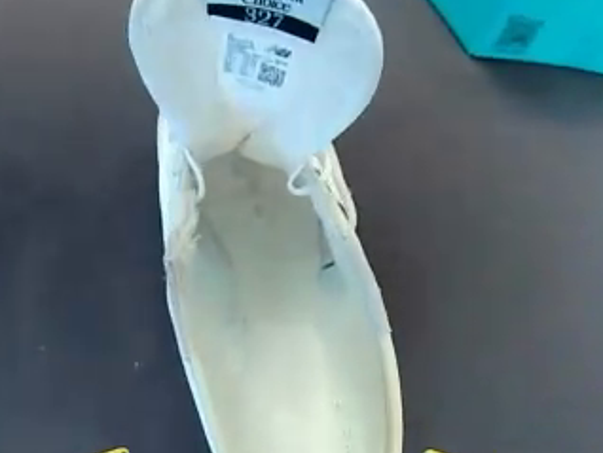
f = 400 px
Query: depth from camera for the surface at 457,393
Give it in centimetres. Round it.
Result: 22 cm
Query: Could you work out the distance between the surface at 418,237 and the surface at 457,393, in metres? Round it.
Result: 0.10 m
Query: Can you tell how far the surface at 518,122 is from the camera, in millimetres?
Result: 305 mm
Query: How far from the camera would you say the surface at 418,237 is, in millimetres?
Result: 254 mm
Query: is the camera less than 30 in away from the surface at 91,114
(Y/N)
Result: Y
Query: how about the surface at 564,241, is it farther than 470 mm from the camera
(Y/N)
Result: N
